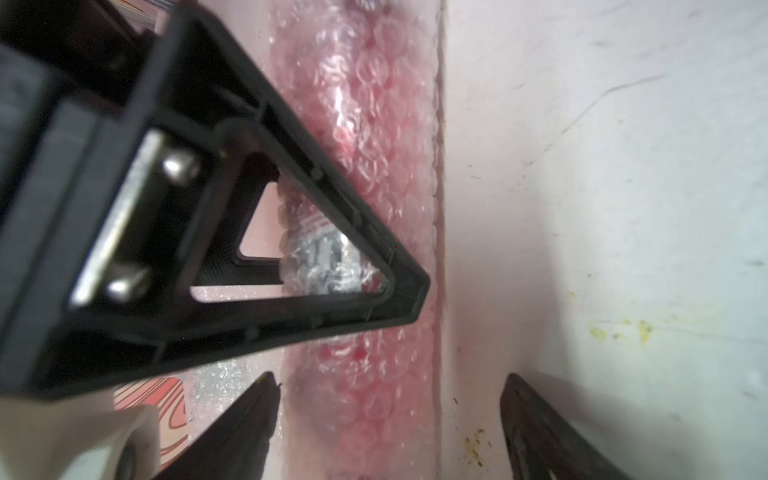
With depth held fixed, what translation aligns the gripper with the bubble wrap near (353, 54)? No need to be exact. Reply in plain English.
1 cm to the left and 10 cm up.
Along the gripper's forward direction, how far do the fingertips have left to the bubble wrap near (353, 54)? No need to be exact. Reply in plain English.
I'd say 4 cm.
